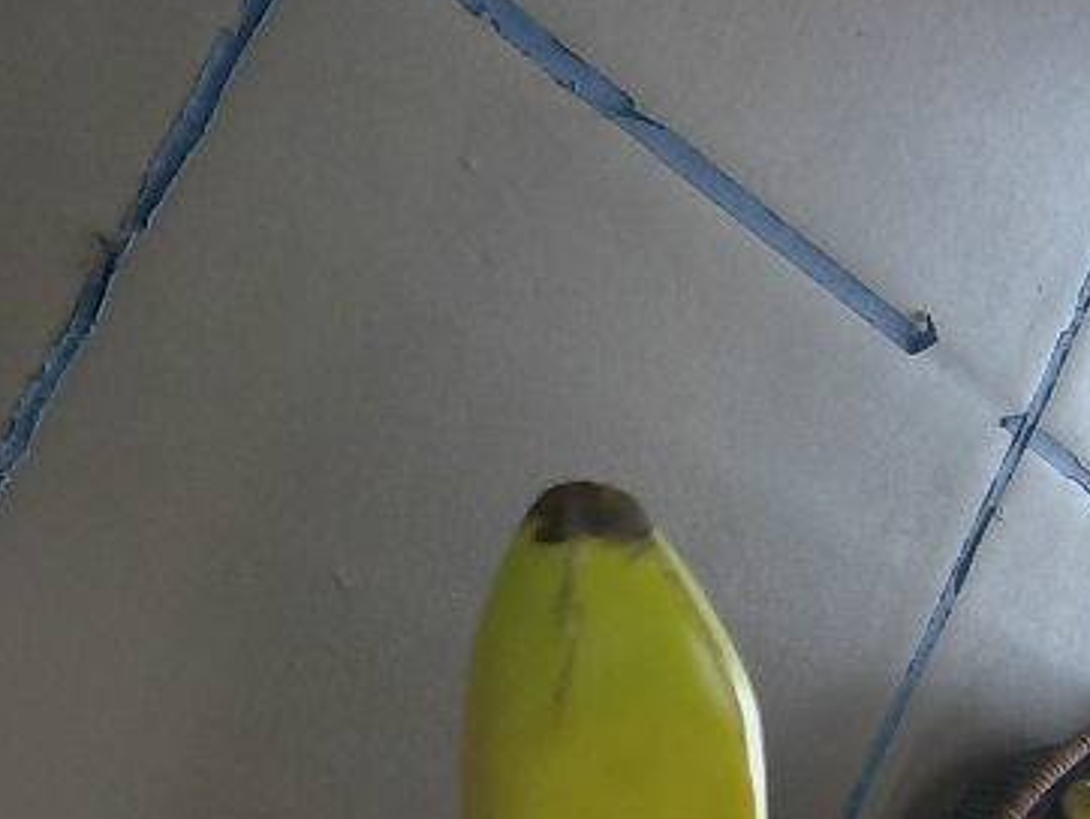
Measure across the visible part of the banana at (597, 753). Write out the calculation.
Actual size ≈ 3.0 cm
Edges: (464, 751), (760, 756)
Size in the image = √((760 − 464)² + (756 − 751)²) = 296 px
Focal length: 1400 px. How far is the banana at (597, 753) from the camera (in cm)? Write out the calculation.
Distance = focal length × actual size ÷ size in the image = 1400 × 3.0 ÷ 296 = 14.2 cm
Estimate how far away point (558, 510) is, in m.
0.148
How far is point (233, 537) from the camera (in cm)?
38.2
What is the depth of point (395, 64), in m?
0.382
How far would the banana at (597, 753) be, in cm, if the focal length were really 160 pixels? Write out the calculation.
Distance = focal length × actual size ÷ size in the image = 160 × 3.0 ÷ 296 = 1.6 cm
